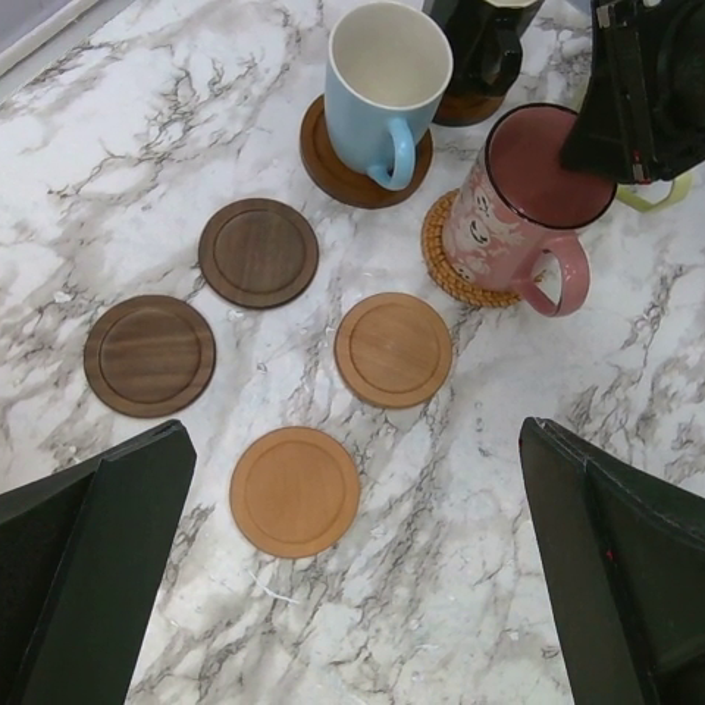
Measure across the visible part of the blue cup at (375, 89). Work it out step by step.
True span ≈ 7.2 cm
Edges: (328, 71), (433, 111)
Apparent span = √((433 - 328)² + (111 - 71)²) = 112 px
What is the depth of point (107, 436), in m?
0.396
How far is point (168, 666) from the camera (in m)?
0.371
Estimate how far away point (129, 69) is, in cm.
46.0
